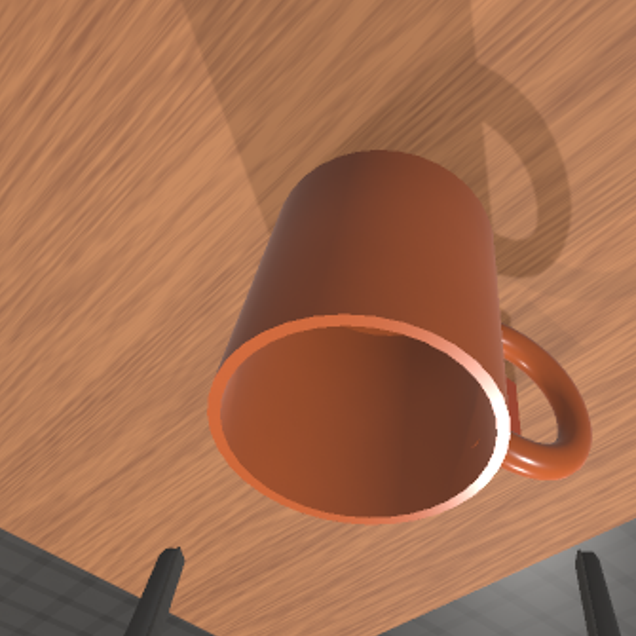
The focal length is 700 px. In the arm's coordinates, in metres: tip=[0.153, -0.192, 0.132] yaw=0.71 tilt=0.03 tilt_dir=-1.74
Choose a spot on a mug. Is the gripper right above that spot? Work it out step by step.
Mug: at (376, 388)
Where the gripper would land: (410, 214)
Gap right in the picture ≈ -0.011 m
Gap up in the picture ≈ -0.048 m
Picture right, in the arm's axes = (cos(yaw), sin(yaw)) = (cos(0.71), sin(0.71)) = (0.758, 0.652)
Picture up, in the arm's axes = (-sin(yaw), cos(yaw)) = (-0.652, 0.758)
Move = gap right × picture right + gap up × picture up = -0.011 × (0.758, 0.652) + (-0.048) × (-0.652, 0.758) = (0.023, -0.044) m
Goal = tip + move = (0.153, -0.192) + (0.023, -0.044) = (0.176, -0.236) m
Length of the move = √(0.023² + (-0.044)²) = 0.050 m
Lined up (within 0.02 m)? 0.050 ≥ 0.02, so no
